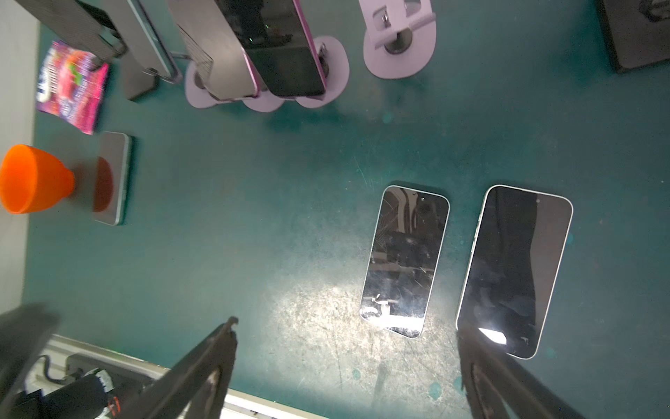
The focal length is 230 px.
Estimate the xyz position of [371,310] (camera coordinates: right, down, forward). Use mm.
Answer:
(28, 115, 267)

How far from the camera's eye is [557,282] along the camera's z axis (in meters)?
0.222

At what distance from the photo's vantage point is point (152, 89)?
1.283 ft

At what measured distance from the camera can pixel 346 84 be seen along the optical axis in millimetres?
293

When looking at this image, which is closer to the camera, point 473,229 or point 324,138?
point 473,229

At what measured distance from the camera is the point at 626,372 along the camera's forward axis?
0.671ft

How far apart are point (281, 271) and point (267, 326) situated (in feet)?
0.237

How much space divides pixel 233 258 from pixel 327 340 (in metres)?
0.166

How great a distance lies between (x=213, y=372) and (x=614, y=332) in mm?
315

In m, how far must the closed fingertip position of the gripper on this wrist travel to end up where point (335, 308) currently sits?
0.204

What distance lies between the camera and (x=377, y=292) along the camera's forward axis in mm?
265

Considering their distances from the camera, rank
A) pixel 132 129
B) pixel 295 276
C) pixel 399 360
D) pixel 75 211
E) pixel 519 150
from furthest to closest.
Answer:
pixel 75 211 → pixel 132 129 → pixel 295 276 → pixel 399 360 → pixel 519 150

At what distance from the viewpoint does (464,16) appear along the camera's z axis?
0.257 meters

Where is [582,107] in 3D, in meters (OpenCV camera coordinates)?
(0.223, -0.084, 0.222)

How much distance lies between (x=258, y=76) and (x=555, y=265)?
1.142 feet

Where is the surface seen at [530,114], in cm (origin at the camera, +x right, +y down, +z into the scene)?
(18.3, -8.1, 23.5)

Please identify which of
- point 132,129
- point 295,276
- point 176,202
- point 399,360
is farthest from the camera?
point 132,129

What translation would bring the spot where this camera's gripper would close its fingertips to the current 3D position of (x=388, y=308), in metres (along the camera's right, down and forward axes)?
(0.048, 0.060, 0.167)

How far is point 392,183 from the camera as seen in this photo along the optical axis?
0.272 meters

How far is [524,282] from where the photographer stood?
22.4 centimetres

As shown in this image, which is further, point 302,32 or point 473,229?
point 473,229

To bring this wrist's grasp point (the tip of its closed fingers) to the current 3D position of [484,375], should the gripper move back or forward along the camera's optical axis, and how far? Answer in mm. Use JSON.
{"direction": "back", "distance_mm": 18}

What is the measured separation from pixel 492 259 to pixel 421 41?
0.234 m

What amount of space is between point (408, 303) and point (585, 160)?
212 mm

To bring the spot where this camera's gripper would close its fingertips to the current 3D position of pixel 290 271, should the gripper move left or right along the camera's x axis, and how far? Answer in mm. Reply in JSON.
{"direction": "left", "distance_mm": 71}

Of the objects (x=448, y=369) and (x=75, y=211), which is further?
(x=75, y=211)

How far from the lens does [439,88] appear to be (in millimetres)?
261
